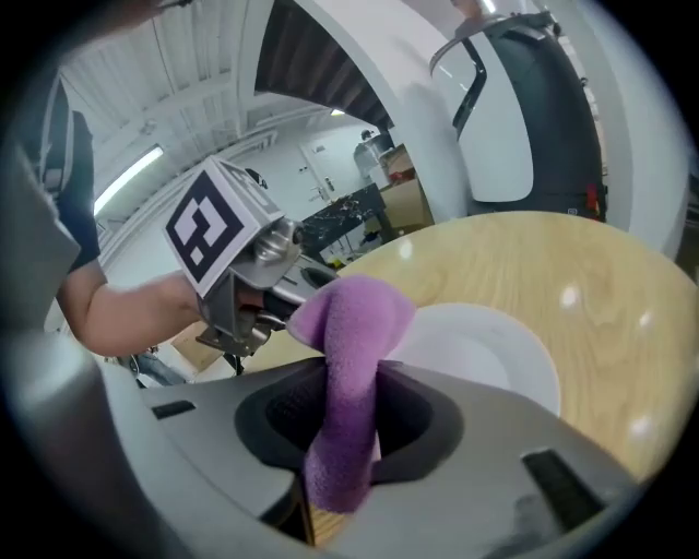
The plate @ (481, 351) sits 4 inches from the camera.
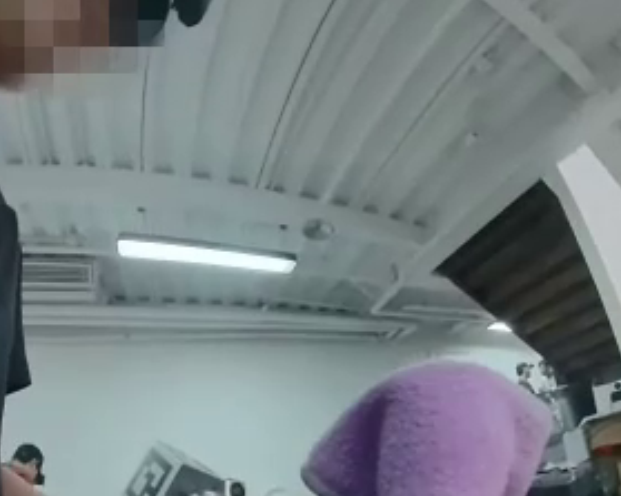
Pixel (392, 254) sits 123 inches from the camera.
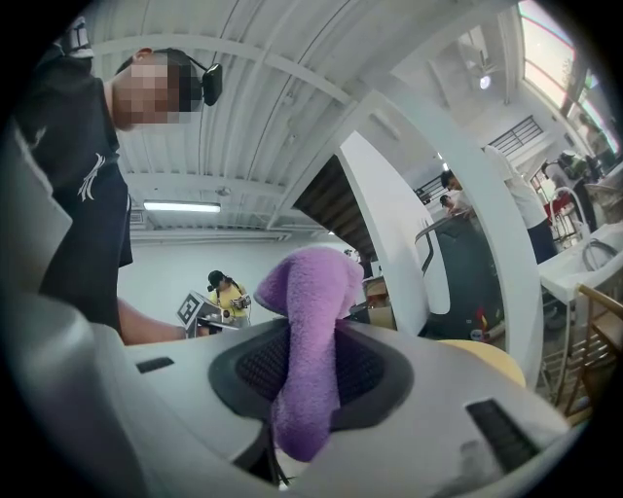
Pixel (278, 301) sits 4 inches from the camera.
